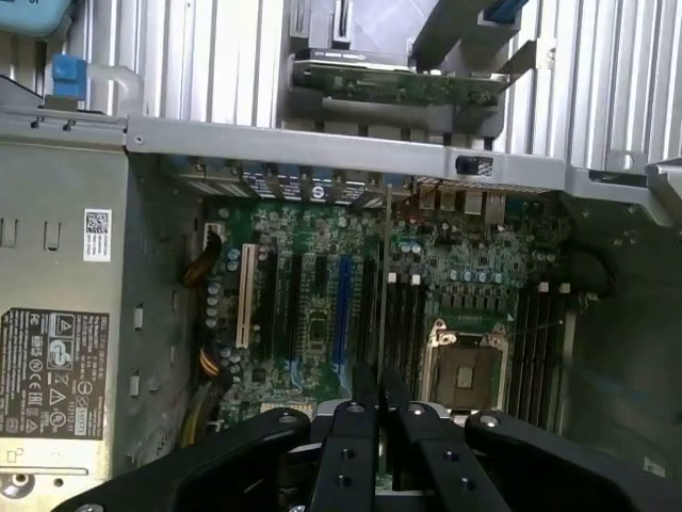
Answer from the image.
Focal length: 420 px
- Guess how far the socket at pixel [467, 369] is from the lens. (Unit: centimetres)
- 38.0 centimetres
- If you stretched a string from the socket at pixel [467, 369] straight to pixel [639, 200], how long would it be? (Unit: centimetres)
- 20.1 centimetres
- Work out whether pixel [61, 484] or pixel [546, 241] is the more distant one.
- Pixel [546, 241]
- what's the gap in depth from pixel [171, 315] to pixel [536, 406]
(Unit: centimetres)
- 9.3 centimetres
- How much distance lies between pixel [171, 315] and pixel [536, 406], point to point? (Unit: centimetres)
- 33.1 centimetres
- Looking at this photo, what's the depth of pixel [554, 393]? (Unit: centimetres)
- 38.9 centimetres
